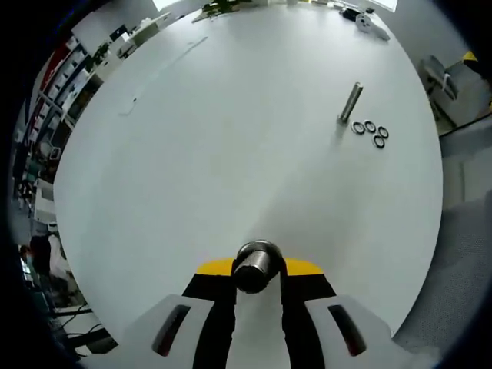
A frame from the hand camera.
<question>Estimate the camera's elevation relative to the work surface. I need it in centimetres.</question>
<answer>15.3cm.</answer>
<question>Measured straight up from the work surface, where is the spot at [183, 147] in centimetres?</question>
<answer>0.0cm.</answer>
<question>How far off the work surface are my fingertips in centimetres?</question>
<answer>2.1cm.</answer>
